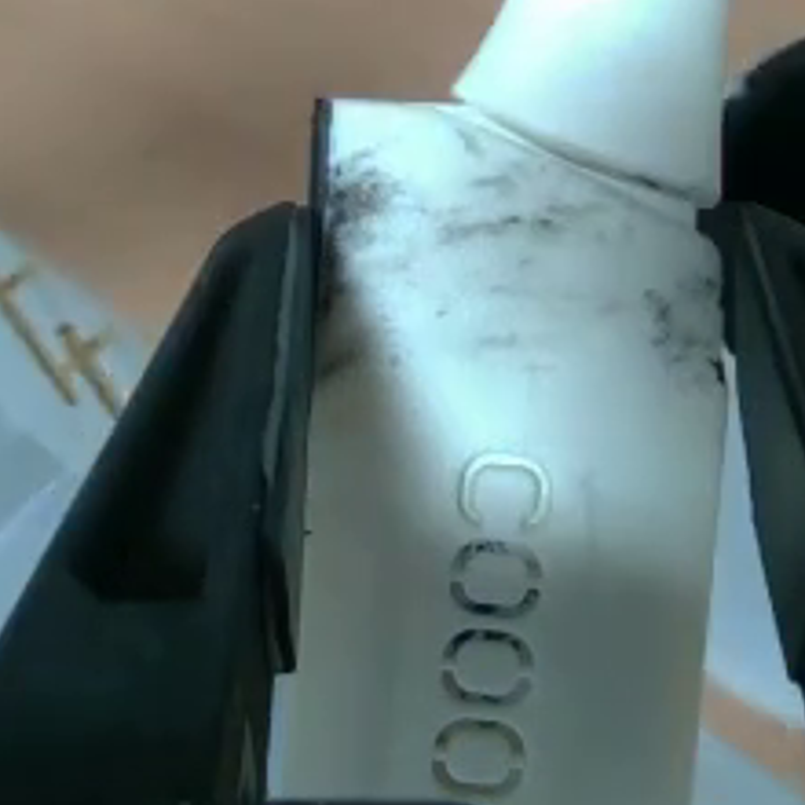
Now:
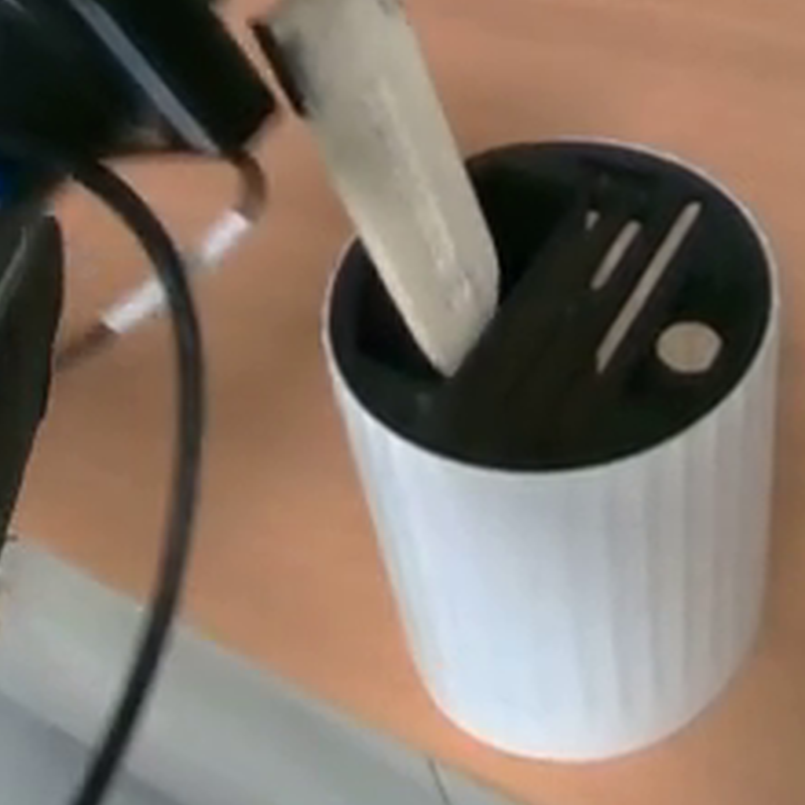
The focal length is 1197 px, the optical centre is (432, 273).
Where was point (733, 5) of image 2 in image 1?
out of view
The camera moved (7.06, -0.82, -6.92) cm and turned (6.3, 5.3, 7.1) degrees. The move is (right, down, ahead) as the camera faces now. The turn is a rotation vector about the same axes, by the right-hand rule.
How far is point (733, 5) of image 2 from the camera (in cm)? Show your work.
Same point in image 1: out of view, so can't triangulate
Depth ~ 80.0 cm
